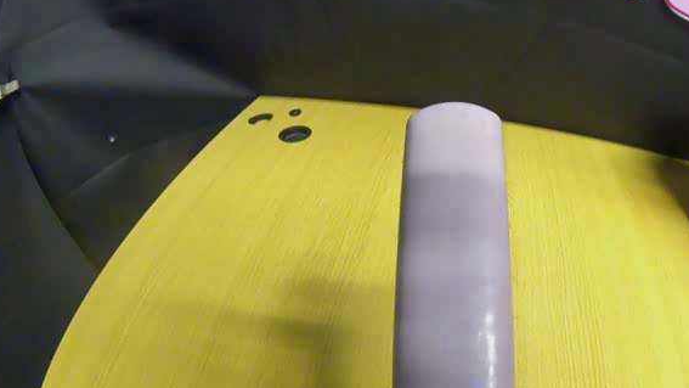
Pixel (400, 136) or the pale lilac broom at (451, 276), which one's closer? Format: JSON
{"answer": "pale lilac broom at (451, 276)"}

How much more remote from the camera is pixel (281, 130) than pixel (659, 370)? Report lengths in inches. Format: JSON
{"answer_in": 14.7}

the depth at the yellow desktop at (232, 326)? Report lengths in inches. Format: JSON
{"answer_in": 13.6}

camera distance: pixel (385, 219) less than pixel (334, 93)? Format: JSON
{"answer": true}

